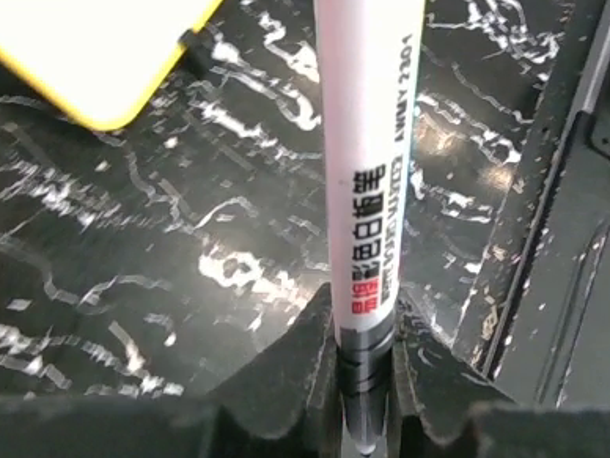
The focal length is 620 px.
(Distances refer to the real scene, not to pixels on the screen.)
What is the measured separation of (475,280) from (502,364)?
0.230 ft

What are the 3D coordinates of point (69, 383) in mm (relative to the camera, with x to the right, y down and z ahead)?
(-148, 98, 408)

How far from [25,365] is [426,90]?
0.353 metres

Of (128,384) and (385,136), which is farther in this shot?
(128,384)

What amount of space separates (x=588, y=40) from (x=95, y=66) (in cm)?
43.6

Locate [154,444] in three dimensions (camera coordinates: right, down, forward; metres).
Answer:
(-0.008, 0.012, 0.035)

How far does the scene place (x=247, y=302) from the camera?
1.447 ft

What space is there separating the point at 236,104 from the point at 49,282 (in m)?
0.176

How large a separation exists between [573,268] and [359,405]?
0.451 metres

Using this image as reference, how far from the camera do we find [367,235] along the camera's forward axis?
8.0 cm

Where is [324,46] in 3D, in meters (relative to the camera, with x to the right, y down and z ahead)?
(0.002, -0.018, 0.061)

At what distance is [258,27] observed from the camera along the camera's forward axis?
1.545 ft

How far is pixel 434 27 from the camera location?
1.670 ft

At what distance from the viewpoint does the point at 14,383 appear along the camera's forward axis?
1.316ft

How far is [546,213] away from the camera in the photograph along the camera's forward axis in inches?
20.14

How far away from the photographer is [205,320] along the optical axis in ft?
1.420

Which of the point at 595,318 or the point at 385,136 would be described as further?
the point at 595,318

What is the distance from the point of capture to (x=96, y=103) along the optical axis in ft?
1.279

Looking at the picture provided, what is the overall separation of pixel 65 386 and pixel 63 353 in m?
0.021

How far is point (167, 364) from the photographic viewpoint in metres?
0.423

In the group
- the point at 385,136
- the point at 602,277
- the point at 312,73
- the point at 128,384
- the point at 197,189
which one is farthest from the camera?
the point at 602,277

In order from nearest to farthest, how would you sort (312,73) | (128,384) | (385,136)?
1. (385,136)
2. (128,384)
3. (312,73)

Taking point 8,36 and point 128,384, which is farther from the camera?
point 128,384
